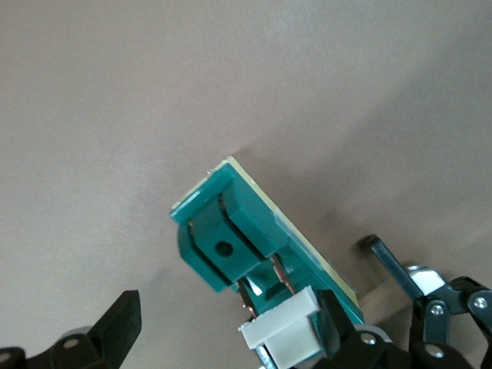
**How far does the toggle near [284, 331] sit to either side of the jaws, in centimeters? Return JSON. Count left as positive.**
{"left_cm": -2.9}

